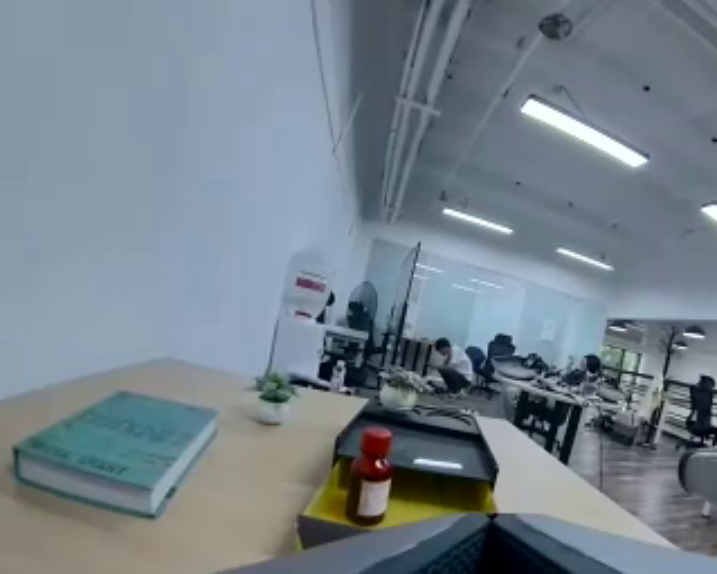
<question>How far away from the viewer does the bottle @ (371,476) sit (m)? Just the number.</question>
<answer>0.33</answer>
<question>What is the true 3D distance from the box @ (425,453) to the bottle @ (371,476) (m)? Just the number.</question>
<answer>0.13</answer>
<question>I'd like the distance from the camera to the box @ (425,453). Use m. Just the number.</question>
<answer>0.43</answer>
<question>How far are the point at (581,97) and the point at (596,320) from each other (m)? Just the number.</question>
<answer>3.38</answer>
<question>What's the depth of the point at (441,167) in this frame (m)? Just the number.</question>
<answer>5.61</answer>
